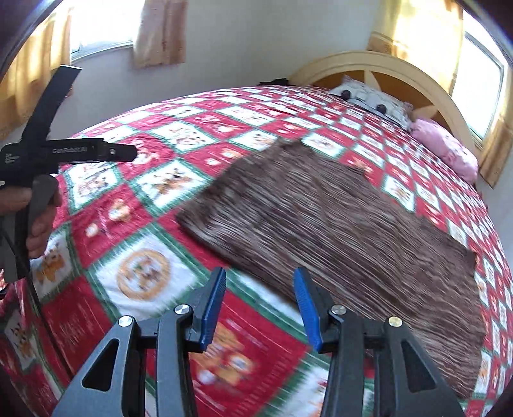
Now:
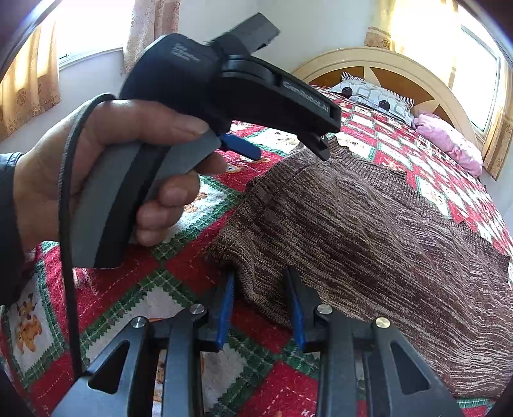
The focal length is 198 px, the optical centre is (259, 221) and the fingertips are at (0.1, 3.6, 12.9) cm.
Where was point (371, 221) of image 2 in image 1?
[306, 201]
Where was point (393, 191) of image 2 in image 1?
[342, 182]
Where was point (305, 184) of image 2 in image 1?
[256, 173]
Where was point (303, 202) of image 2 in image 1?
[251, 185]
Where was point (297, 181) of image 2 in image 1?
[250, 172]
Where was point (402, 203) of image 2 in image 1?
[349, 191]
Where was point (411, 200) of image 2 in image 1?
[360, 190]
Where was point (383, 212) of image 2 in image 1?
[323, 196]
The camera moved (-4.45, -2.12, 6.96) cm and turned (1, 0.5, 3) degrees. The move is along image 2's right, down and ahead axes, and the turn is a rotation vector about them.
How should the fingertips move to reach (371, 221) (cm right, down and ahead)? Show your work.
In image 1: (306, 201)
Lens distortion: too large to triangulate
Estimated depth ≈ 14.3 cm
Right of the camera ≈ 9.1 cm
Down from the camera ≈ 0.0 cm
From the fingertips = (right, down, depth) − fingertips = (9.1, 0.0, 14.3) − (0.1, 3.6, 12.9) = (9.0, -3.6, 1.4) cm
Would the fingertips close on that exact spot? no
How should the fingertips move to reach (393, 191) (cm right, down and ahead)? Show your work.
In image 1: (342, 182)
Lens distortion: too large to triangulate
Estimated depth ≈ 19.4 cm
Right of the camera ≈ 15.9 cm
Down from the camera ≈ -3.5 cm
From the fingertips = (right, down, depth) − fingertips = (15.9, -3.5, 19.4) − (0.1, 3.6, 12.9) = (15.8, -7.1, 6.5) cm
Would the fingertips close on that exact spot? no
